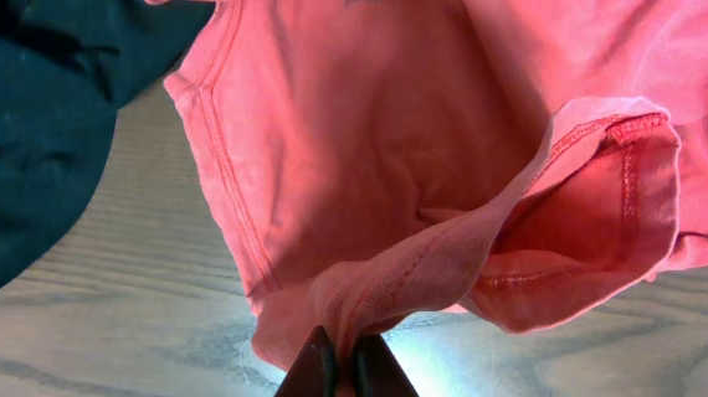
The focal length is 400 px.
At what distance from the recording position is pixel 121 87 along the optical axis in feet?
0.781

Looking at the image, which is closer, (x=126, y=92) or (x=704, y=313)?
(x=126, y=92)

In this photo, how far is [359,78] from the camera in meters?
0.259

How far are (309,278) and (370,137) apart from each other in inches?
3.83

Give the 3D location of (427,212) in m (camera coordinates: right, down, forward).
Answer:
(0.046, 0.009, 0.253)

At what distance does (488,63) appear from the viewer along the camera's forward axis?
10.14 inches

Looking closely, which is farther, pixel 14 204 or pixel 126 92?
pixel 14 204

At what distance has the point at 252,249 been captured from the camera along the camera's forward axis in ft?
0.823

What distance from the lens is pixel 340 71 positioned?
259mm

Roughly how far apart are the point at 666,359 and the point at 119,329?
36.5cm

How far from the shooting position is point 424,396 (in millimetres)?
267

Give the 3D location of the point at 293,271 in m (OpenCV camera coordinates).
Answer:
(-0.038, 0.045, 0.252)

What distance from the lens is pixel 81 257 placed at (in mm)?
268

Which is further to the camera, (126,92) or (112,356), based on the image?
(112,356)

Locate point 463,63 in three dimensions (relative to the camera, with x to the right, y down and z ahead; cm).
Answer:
(7.0, -8.6, 25.9)

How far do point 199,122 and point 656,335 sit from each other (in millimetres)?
327

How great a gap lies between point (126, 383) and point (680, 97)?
1.346 feet

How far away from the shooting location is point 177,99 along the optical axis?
25.3cm

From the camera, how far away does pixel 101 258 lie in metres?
0.268

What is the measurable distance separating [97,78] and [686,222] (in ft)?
1.170

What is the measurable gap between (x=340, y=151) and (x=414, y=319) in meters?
0.120
